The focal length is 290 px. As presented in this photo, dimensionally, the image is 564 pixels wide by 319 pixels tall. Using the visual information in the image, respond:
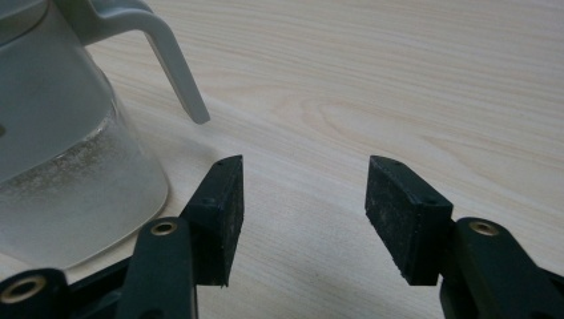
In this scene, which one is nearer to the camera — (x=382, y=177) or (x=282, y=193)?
(x=382, y=177)

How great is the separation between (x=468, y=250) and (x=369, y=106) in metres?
0.153

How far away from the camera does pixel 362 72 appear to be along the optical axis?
224mm

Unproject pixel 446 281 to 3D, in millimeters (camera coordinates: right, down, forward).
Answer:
(40, 29, 70)

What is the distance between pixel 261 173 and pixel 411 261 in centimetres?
10.8

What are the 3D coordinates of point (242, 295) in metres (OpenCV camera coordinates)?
(-0.017, 0.062, 0.131)

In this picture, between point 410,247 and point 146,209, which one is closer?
point 410,247

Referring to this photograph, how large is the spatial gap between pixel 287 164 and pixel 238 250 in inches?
2.29

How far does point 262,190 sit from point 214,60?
134 millimetres

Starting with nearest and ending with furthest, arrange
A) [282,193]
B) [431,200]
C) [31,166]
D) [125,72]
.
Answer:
[431,200] → [31,166] → [282,193] → [125,72]

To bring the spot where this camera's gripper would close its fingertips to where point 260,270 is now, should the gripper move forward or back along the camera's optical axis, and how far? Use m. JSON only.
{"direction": "forward", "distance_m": 0.025}

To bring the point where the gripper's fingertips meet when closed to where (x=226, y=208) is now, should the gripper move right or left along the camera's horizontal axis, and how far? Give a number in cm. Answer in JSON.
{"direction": "left", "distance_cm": 2.3}

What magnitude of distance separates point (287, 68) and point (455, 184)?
144mm

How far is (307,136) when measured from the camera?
0.186 metres

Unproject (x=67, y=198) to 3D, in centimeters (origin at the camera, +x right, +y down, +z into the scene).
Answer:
(-8.5, 1.5, 11.3)

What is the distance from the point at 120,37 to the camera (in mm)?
266

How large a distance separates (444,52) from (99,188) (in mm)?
262

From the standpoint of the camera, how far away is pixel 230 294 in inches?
5.17

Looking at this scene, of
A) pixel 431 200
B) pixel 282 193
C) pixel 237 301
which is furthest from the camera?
pixel 282 193

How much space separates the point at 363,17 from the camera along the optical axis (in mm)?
274

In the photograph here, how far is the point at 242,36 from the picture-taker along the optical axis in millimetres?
260

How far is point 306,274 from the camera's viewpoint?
0.135 metres

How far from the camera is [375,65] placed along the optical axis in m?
0.228

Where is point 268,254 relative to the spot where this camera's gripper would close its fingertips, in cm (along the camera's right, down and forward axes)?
(-1.5, 3.8, 2.9)

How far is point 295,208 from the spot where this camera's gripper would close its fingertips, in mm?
47

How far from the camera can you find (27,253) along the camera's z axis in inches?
4.98

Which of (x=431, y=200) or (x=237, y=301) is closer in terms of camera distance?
(x=431, y=200)
